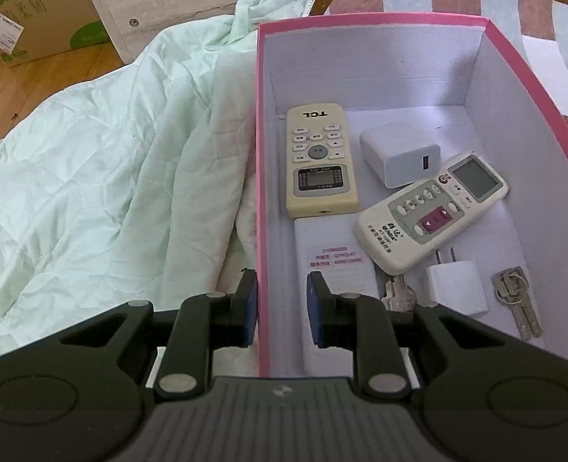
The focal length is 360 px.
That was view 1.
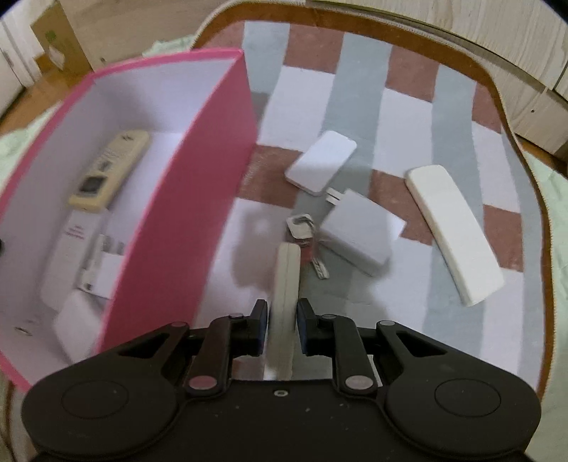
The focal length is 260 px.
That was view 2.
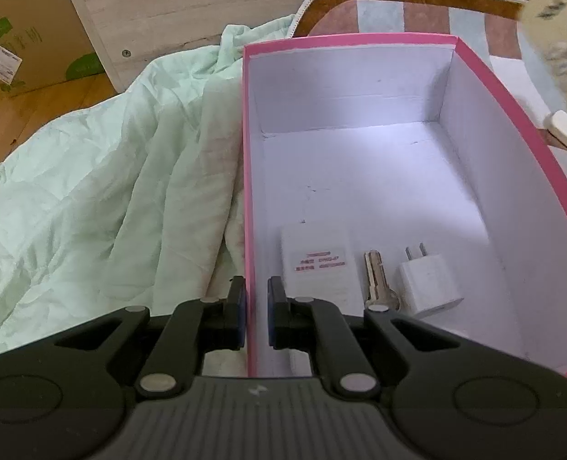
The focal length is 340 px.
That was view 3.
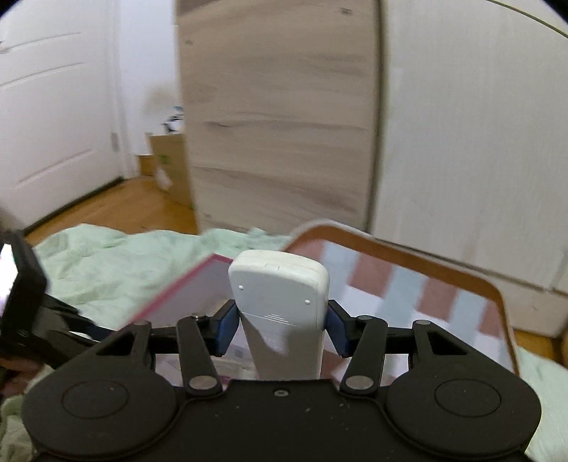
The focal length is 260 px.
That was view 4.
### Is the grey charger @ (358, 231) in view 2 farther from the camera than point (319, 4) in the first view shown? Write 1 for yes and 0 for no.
0

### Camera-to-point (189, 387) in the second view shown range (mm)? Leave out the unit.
54

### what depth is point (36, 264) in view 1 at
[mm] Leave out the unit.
285

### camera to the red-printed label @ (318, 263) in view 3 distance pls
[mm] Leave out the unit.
249

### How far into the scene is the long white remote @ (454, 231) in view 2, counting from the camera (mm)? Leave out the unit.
194

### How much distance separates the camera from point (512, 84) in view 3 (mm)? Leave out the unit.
359

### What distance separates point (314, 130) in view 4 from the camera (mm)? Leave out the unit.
408

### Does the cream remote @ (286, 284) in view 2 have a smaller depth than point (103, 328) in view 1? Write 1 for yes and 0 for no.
0

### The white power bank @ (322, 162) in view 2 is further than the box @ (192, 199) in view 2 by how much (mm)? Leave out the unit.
89

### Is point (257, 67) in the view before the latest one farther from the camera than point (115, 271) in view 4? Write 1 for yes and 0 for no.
0

